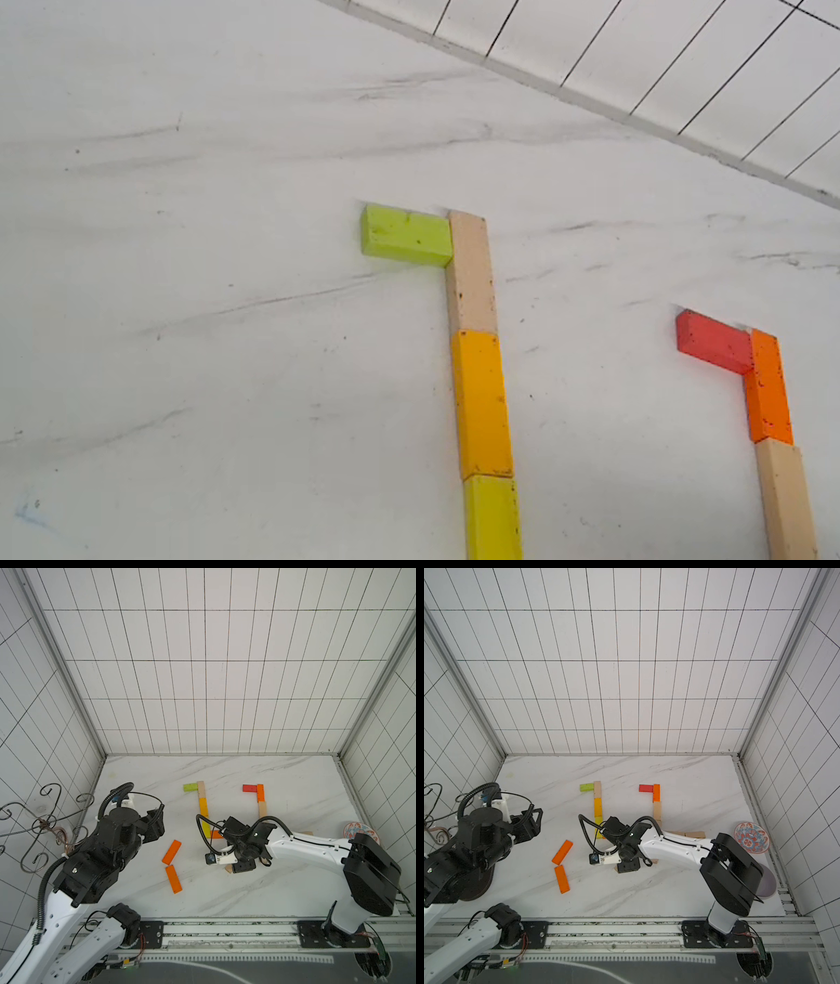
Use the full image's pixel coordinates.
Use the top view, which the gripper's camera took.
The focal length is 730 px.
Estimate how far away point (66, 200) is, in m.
0.414
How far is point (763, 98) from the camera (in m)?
0.665
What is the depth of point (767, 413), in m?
0.537
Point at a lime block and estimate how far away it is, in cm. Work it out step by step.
Position in the image: (403, 236)
Edges: (361, 229), (451, 241)
Size in the image = √((451 - 361)² + (241 - 229)²) = 91 px
Actual size ≈ 6.1 cm
Distance from the camera = focal length · actual size / size in the image = 730 · 6.1 / 91 = 48.9 cm
